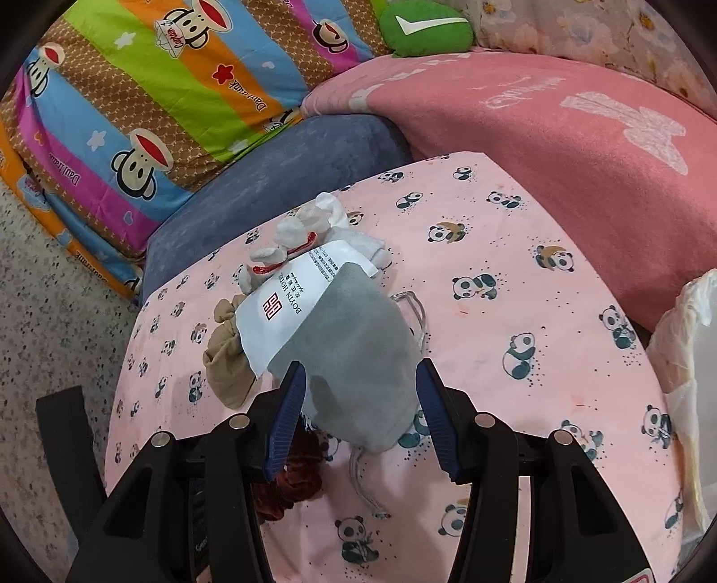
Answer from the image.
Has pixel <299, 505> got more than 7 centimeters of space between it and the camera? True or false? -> True.
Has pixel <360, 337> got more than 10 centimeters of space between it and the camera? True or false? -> True.
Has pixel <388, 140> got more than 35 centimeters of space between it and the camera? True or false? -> True.
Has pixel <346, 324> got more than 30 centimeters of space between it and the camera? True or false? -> False.
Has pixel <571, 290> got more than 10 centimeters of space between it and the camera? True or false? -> True.
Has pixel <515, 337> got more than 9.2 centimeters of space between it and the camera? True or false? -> True.
